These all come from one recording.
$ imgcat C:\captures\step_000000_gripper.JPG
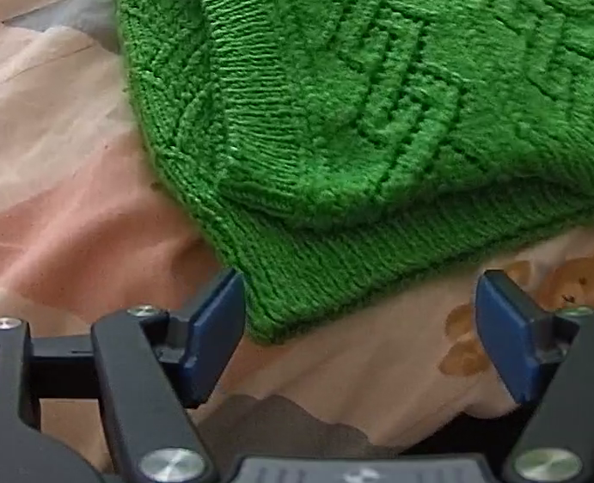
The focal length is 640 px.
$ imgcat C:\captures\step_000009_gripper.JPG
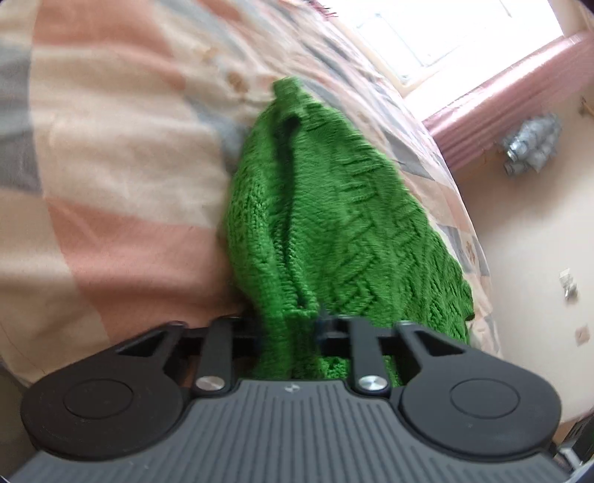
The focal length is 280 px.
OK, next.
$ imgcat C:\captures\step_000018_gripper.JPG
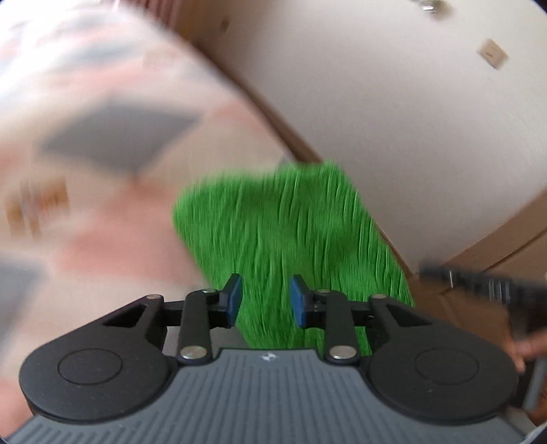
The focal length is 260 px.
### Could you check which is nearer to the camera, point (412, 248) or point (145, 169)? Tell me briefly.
That's point (145, 169).

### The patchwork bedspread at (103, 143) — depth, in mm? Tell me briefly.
Somewhere near 276 millimetres.

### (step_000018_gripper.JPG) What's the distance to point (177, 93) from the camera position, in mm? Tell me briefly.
Maybe 373 millimetres.

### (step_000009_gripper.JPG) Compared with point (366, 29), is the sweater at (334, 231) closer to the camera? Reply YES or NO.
YES

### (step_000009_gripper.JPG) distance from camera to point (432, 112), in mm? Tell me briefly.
The depth is 1825 millimetres.

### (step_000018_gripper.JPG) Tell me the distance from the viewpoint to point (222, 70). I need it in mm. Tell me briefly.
Point (222, 70) sits about 1575 millimetres away.

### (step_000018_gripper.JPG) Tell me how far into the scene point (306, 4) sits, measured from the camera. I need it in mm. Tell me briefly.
912 millimetres from the camera.

